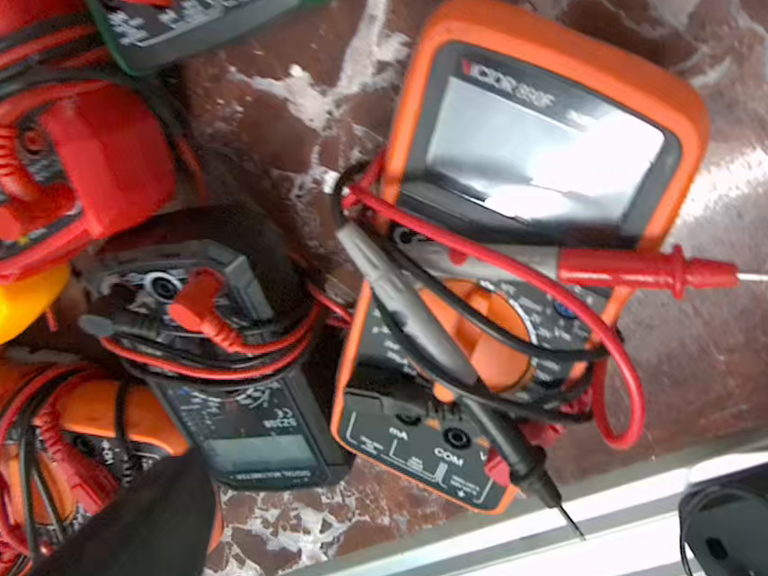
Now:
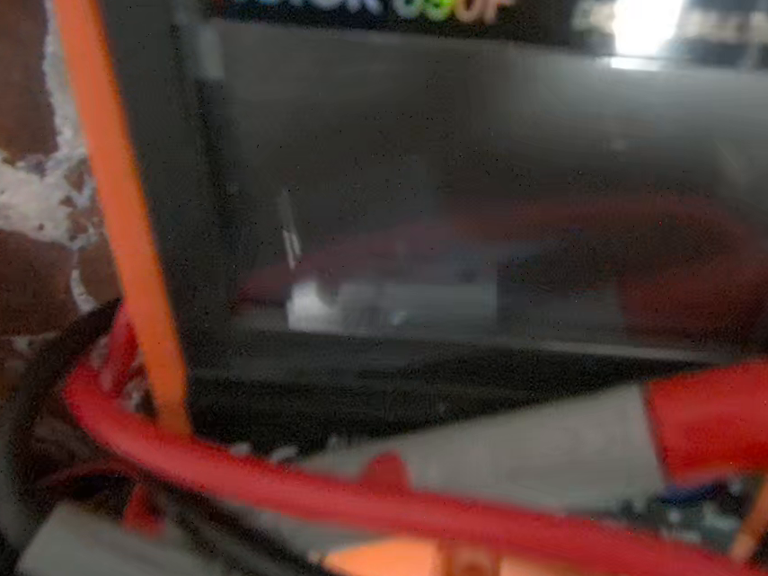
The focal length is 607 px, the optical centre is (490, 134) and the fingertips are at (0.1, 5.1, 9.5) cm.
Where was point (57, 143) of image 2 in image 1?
[337, 84]
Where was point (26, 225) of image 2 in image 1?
[305, 117]
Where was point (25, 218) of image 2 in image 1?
[306, 113]
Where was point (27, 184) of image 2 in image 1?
[315, 98]
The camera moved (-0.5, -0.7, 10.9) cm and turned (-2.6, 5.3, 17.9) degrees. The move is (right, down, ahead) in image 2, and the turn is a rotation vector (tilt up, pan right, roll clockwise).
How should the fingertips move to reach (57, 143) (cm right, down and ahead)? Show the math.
In image 1: (337, 84)
Lens distortion: small
With the camera's turn undone = (337, 84) rotated by (2.6, -5.3, -17.9) degrees = (263, 115)
Disparity in x = 263 - 57 = 206 px
Pixels from centre = 263 - 490 = -227 px
Depth = (focal length * move right - pixels from centre * move ahead) / disparity = (607 * (-0.5) - (-227) * 10.9) / 206 = (-303.5 - (-2474.3)) / 206 = 2170.8 / 206 = 10.5 cm
Right of the camera = (x - centre x) * depth / focal length = (57 - 490) * 10.5 / 607 = -7.5 cm
Down from the camera = (y - centre y) * depth / focal length = (143 - 134) * 10.5 / 607 = 0.2 cm
From the fingertips = (right, down, depth) - fingertips = (-7.5, 0.2, 10.5) - (0.1, 5.1, 9.5) = (-7.6, -4.9, 1.0) cm
Between the fingers? no
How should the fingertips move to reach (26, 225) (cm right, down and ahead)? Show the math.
In image 1: (305, 117)
Lens distortion: small
With the camera's turn undone = (305, 117) rotated by (2.6, -5.3, -17.9) degrees = (242, 157)
Disparity in x = 242 - 26 = 216 px
Pixels from centre = 242 - 490 = -248 px
Depth = (focal length * move right - pixels from centre * move ahead) / disparity = (607 * (-0.5) - (-248) * 10.9) / 216 = (-303.5 - (-2703.2)) / 216 = 2399.7 / 216 = 11.1 cm
Right of the camera = (x - centre x) * depth / focal length = (26 - 490) * 11.1 / 607 = -8.5 cm
Down from the camera = (y - centre y) * depth / focal length = (225 - 134) * 11.1 / 607 = 1.7 cm
From the fingertips = (right, down, depth) - fingertips = (-8.5, 1.7, 11.1) - (0.1, 5.1, 9.5) = (-8.6, -3.4, 1.6) cm
Between the fingers? no
